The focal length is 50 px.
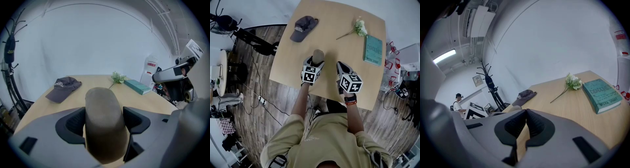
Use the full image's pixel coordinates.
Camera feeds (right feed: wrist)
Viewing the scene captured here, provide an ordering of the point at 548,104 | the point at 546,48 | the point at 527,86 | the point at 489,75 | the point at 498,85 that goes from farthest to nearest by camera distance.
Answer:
the point at 489,75, the point at 498,85, the point at 527,86, the point at 546,48, the point at 548,104

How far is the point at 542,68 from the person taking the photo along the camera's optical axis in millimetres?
845

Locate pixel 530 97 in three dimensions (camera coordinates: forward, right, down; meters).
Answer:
(0.552, 0.049, 0.140)

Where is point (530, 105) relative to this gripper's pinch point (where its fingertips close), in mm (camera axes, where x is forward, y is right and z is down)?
(336, 51, 141)

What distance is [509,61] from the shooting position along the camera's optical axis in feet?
4.059

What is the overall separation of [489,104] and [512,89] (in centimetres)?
223.1

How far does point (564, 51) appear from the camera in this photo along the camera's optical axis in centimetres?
53.4

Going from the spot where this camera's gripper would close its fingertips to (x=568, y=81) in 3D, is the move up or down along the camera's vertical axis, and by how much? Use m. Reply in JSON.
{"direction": "up", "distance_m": 0.079}

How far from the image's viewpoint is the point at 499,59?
1.488 metres

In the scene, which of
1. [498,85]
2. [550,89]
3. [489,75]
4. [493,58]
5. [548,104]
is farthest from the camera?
[489,75]

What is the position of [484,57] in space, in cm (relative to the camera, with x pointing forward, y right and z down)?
(233.1, -253.4, -166.5)

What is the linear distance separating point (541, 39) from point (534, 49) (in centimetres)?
19.9

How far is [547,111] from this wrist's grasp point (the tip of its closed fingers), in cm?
26.5

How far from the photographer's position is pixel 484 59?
2.449 meters

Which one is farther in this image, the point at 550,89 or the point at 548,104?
the point at 550,89

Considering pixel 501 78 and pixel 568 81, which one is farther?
pixel 501 78

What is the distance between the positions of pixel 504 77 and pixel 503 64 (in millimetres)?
448

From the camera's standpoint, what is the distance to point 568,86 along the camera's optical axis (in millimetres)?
370

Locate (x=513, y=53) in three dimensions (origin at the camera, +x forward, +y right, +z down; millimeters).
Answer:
(1072, -303, -755)

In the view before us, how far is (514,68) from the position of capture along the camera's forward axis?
1247 millimetres

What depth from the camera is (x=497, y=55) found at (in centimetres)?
146.7

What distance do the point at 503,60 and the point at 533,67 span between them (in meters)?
1.020

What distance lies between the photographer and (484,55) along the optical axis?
86.55 inches

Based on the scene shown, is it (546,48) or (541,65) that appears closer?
(546,48)

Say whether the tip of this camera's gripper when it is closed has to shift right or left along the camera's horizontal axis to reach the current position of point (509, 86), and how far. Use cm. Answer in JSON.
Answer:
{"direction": "left", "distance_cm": 54.6}

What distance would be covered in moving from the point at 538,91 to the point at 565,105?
0.423 m

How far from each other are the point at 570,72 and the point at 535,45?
2.392 feet
